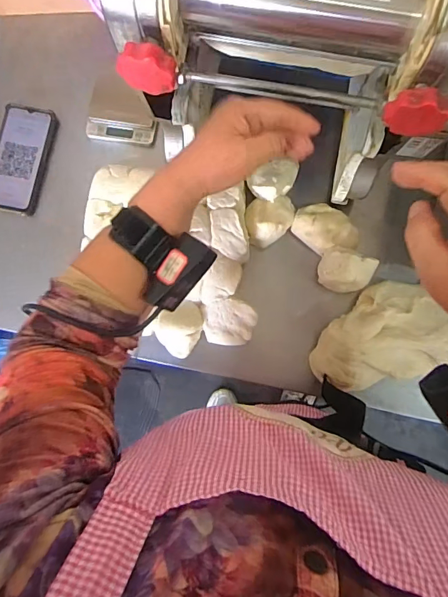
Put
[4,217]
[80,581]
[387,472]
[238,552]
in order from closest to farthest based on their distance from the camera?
[80,581]
[238,552]
[387,472]
[4,217]

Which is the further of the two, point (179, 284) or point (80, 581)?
point (179, 284)

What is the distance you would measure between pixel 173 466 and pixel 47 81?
63.1 centimetres

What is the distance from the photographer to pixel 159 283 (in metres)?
0.361

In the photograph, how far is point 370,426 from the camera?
0.736m

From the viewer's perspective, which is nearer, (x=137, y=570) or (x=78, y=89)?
(x=137, y=570)

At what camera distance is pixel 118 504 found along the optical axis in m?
0.231

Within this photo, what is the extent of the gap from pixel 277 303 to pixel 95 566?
484 millimetres

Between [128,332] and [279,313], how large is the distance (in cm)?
31.7

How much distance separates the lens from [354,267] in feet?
1.813

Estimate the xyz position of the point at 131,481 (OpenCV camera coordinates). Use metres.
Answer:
(-0.056, 0.111, 0.251)

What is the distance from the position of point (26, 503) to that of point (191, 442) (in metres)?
0.121

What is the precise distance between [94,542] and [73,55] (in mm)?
691

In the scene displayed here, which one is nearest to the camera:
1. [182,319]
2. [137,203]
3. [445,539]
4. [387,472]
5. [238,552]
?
[238,552]

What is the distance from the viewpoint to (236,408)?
0.354m

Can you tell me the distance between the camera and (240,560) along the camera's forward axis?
0.722ft

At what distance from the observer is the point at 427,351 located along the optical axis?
0.571 meters

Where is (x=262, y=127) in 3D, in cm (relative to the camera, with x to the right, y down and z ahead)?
(3.4, -15.2, 36.7)

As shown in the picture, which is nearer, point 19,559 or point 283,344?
point 19,559

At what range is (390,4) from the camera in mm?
302

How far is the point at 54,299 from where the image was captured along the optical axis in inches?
13.96

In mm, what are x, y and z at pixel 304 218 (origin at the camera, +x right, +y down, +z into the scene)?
(114, -113, 586)

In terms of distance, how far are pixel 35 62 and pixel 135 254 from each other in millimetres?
495
